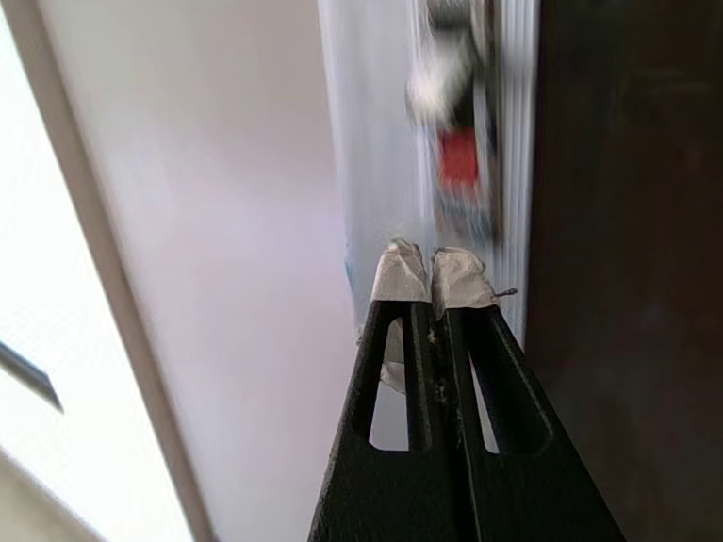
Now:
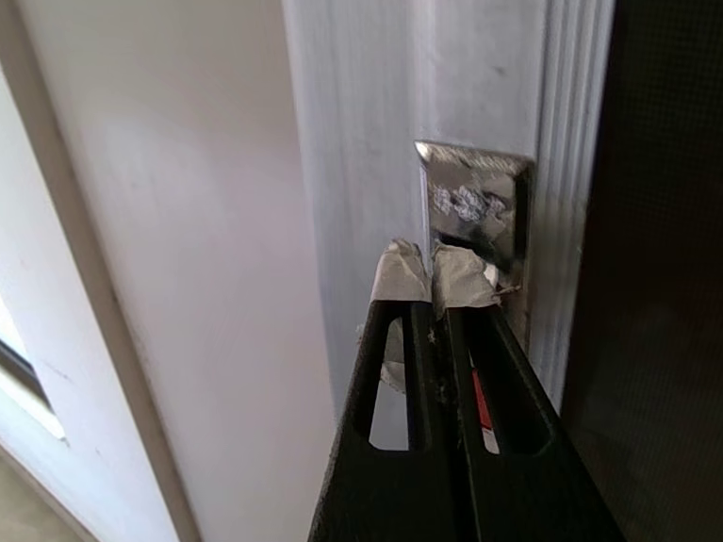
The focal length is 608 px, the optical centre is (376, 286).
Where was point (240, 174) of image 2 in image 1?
[247, 133]
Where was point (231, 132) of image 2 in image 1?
[238, 92]
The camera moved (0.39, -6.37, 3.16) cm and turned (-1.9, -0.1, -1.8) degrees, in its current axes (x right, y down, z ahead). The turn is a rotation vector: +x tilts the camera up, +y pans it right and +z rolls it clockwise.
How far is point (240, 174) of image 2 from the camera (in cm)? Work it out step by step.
Match in image 1: (247, 133)
Lens distortion: small
Without the rotation = (247, 133) rotated by (1.9, 0.1, 1.8) degrees = (252, 107)
Disparity in y = 107 - 174 = -67 px
Pixels from centre = 107 - 286 = -179 px
Depth = (focal length * move down - pixels from centre * move ahead) / disparity = (608 * (-6.37) - (-179) * 3.16) / (-67) = (-3872.96 - (-565.64)) / (-67) = -3307.32 / (-67) = 49.4 cm
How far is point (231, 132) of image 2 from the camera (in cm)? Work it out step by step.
Match in image 1: (238, 92)
Lens distortion: small
Without the rotation = (238, 92) rotated by (1.9, 0.1, 1.8) degrees = (244, 65)
Disparity in y = 65 - 132 = -67 px
Pixels from centre = 65 - 286 = -221 px
Depth = (focal length * move down - pixels from centre * move ahead) / disparity = (608 * (-6.37) - (-221) * 3.16) / (-67) = (-3872.96 - (-698.36)) / (-67) = -3174.6 / (-67) = 47.4 cm
